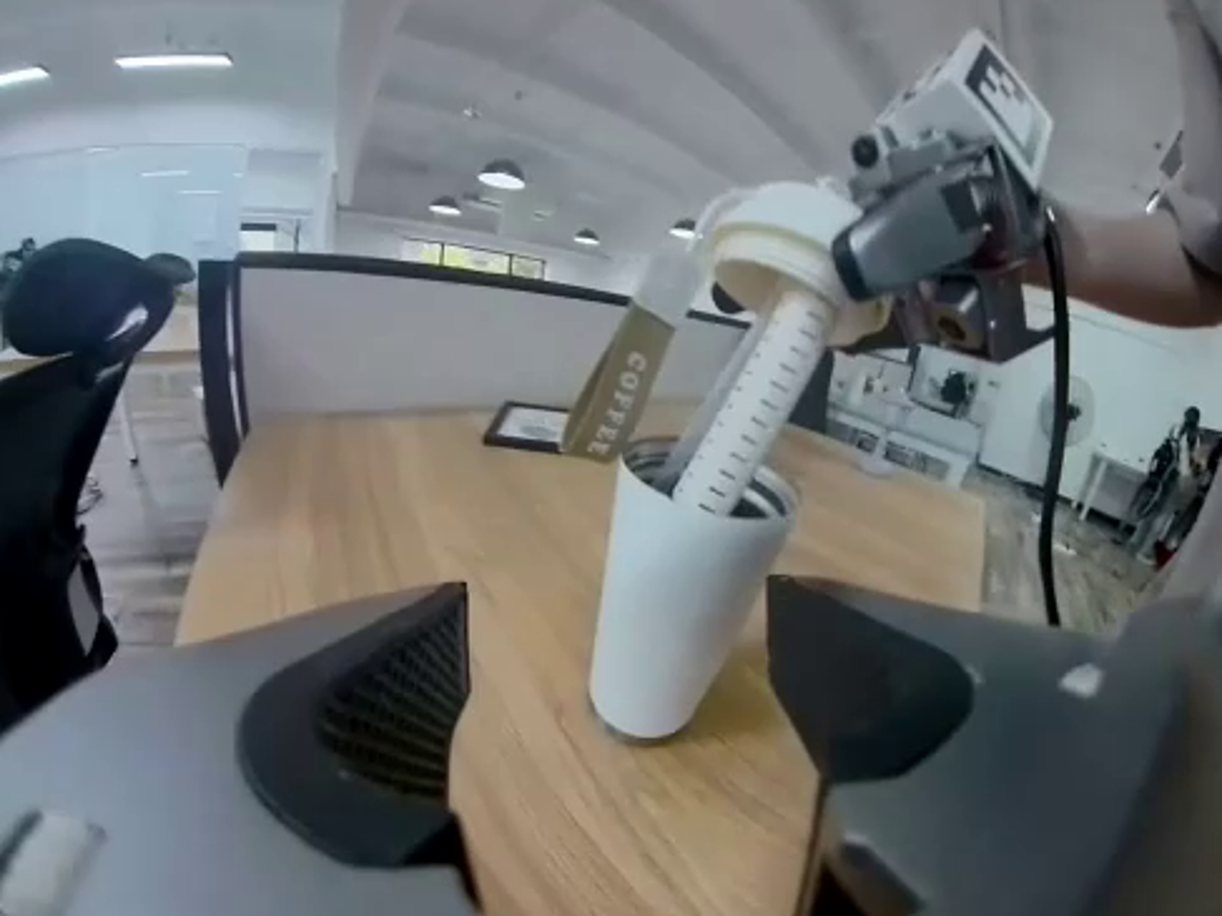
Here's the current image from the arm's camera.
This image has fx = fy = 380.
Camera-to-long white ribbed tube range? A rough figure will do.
Around 13 cm.
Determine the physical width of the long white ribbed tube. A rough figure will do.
Around 2 cm.
